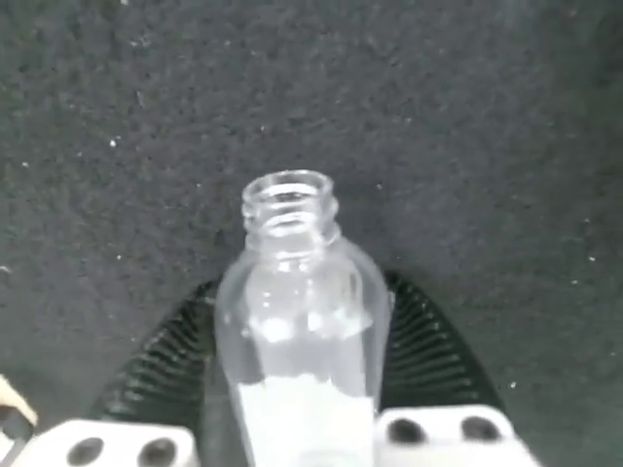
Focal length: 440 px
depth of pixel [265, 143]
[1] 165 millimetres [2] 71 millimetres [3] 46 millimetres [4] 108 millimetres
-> [4] 108 millimetres
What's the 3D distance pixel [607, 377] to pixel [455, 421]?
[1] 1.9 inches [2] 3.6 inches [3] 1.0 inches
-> [2] 3.6 inches
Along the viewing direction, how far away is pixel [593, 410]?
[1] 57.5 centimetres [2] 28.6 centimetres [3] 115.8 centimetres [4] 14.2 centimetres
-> [4] 14.2 centimetres
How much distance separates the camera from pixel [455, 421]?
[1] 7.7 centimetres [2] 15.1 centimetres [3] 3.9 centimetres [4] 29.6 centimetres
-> [1] 7.7 centimetres
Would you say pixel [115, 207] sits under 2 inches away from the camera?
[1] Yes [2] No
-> [2] No
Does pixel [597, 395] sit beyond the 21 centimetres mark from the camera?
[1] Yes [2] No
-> [2] No
